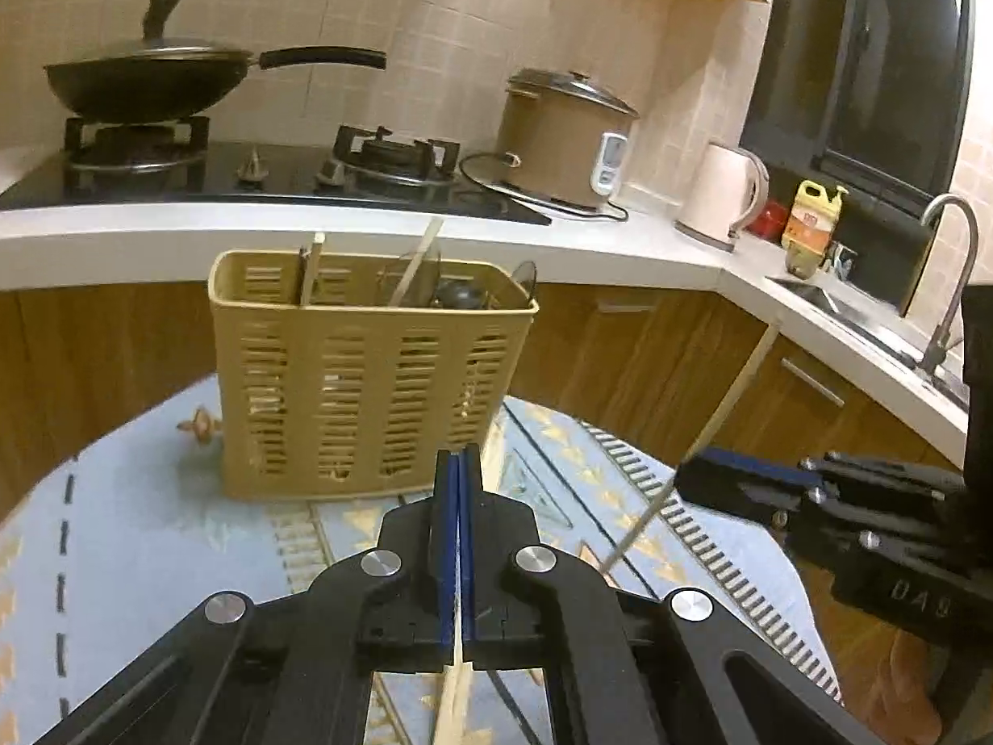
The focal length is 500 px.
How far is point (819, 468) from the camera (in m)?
0.151
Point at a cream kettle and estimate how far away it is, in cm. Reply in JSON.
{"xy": [723, 199], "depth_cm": 99.0}
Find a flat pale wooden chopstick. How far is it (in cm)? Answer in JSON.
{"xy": [449, 726], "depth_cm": 19.3}
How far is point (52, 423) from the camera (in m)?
0.391
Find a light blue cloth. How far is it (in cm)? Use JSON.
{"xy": [122, 532], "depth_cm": 23.6}
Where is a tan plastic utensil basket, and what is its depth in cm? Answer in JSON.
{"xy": [363, 388], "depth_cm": 27.2}
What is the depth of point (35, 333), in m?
0.344
